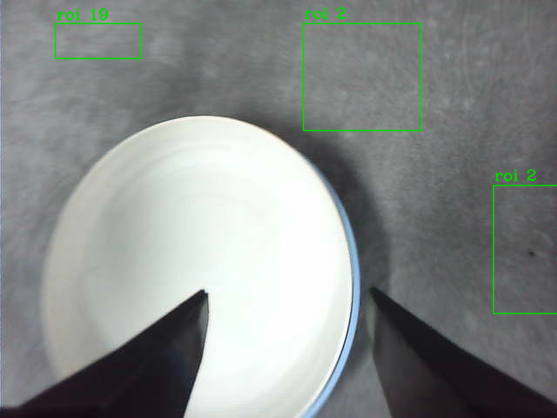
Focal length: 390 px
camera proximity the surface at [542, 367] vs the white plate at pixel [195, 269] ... The surface at [542, 367]
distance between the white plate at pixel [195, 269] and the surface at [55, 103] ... 24 cm
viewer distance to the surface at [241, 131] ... 24 cm
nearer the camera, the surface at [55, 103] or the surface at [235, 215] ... The surface at [235, 215]
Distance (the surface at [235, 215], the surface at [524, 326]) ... 17 cm
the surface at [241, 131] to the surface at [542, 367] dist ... 20 cm
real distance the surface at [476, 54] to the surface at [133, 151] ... 23 cm
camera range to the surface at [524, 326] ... 19 cm
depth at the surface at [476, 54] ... 23 cm
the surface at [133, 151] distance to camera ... 29 cm
